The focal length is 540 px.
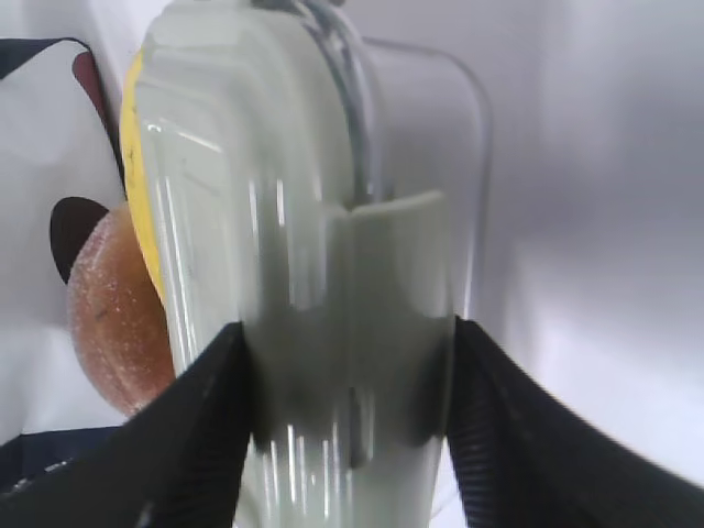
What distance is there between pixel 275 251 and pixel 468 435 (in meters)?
0.048

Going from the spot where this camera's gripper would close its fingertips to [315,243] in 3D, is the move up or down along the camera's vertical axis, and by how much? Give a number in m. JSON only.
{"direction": "up", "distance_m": 0.026}

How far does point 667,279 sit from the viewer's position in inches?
4.42

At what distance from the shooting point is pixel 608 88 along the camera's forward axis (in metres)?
0.110

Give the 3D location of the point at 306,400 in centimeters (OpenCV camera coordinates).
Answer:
(-1.0, 3.1, 10.7)

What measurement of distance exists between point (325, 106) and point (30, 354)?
0.246m

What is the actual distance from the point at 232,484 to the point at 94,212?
0.228m

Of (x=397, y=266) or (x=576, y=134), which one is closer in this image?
(x=397, y=266)

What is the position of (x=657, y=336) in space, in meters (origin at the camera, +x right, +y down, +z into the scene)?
(0.065, 0.020, 0.117)

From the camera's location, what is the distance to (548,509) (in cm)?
6.0

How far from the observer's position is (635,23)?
0.340 ft

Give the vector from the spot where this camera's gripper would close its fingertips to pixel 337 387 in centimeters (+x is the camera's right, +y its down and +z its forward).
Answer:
(-0.2, 0.2, -1.8)

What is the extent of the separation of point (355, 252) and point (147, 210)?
14.4 centimetres

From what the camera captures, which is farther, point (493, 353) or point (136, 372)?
point (136, 372)

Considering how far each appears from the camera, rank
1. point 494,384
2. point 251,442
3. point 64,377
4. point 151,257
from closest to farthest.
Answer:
point 494,384 < point 251,442 < point 151,257 < point 64,377

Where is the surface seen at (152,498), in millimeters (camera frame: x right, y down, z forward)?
(-22, 28, 60)

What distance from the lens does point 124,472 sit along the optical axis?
0.219 feet

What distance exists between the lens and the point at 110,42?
0.280m

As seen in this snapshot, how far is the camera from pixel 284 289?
103 millimetres

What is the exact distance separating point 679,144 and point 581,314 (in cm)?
4.4

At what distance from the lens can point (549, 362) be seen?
14.0cm

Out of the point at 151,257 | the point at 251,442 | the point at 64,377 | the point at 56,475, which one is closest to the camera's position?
the point at 56,475

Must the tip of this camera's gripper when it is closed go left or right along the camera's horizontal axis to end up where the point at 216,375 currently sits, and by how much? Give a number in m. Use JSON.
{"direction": "left", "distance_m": 0.022}

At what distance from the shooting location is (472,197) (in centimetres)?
14.4

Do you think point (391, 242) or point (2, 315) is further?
point (2, 315)

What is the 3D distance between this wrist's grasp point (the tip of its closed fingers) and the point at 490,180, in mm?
58

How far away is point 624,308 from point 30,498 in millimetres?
114
